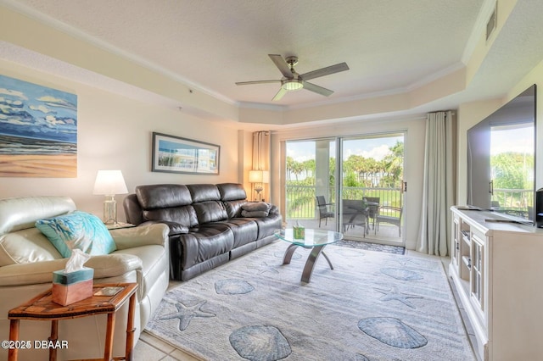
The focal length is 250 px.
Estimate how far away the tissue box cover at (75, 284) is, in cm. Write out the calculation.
Edges: (52, 287), (93, 287)
Physical span ≈ 19.5 cm
Span in the image = 93 - 52 = 41 px
Distance from the camera = focal length · physical span / span in the image = 250 · 19.5 / 41 = 118.9 cm
